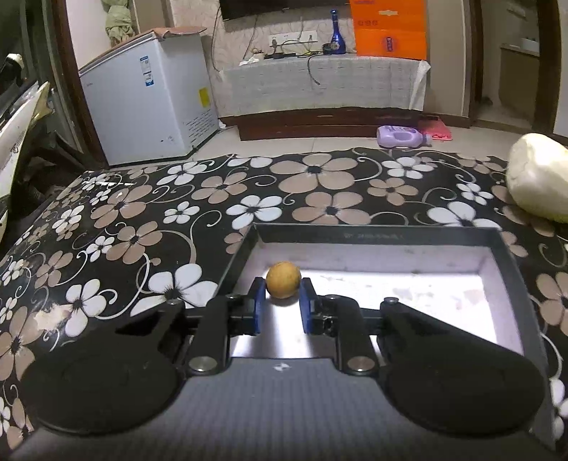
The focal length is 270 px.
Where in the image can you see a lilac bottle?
[401,137]

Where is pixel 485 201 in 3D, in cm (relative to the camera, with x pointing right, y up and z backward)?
(22.0, 3.0, -23.1)

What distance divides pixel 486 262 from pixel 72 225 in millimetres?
483

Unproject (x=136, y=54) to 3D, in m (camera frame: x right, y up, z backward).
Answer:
(-0.884, 1.046, -1.165)

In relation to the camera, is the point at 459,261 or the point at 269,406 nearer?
the point at 269,406

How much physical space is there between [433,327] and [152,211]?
1.028 feet

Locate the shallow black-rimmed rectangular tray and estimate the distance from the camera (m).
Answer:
(376,232), 0.161 m

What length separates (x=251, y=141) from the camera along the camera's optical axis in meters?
1.712

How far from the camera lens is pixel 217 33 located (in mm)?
1559

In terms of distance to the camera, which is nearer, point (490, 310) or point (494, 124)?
point (490, 310)

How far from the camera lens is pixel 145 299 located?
194mm

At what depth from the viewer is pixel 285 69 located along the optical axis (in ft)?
4.363

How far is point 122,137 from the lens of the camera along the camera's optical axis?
159.0cm

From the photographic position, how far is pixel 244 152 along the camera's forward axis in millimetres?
1568

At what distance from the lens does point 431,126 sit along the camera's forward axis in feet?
4.920

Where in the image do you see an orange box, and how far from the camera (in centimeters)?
(389,25), 103.7 centimeters

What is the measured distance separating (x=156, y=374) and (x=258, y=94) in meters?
1.665

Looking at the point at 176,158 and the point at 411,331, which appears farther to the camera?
the point at 176,158

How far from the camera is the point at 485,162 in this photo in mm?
292

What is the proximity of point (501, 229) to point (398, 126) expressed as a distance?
1.429m

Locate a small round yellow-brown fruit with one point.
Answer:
(283, 279)

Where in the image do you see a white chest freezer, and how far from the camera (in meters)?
(147, 104), 1.392 meters
